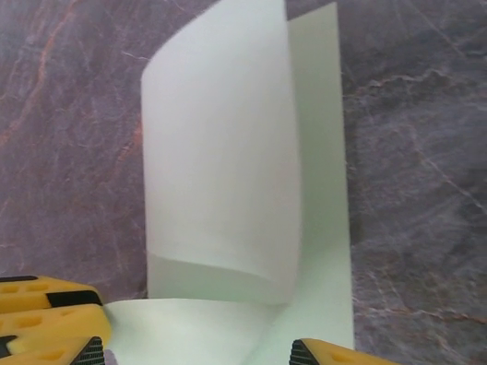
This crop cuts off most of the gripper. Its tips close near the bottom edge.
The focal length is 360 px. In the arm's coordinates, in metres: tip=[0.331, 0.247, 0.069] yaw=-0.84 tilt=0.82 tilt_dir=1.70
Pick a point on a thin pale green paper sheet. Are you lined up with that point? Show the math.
Thin pale green paper sheet: at (203, 363)
Where the gripper would land if it went straight down: (290, 311)
Offset right in the image ≈ -0.039 m
Offset up in the image ≈ -0.030 m
Image right, in the arm's axes = (cos(yaw), sin(yaw)) = (cos(-0.84), sin(-0.84)) = (0.667, -0.745)
Image up, in the arm's axes = (-sin(yaw), cos(yaw)) = (0.745, 0.667)
Move = offset right × image right + offset up × image up = -0.039 × (0.667, -0.745) + (-0.030) × (0.745, 0.667) = (-0.048, 0.009) m
New position = tip + move = (0.331, 0.247) + (-0.048, 0.009) = (0.283, 0.256) m
Distance to move = √((-0.048)² + 0.009²) = 0.049 m
Lined up (within 0.02 m)? 0.049 ≥ 0.02, so no
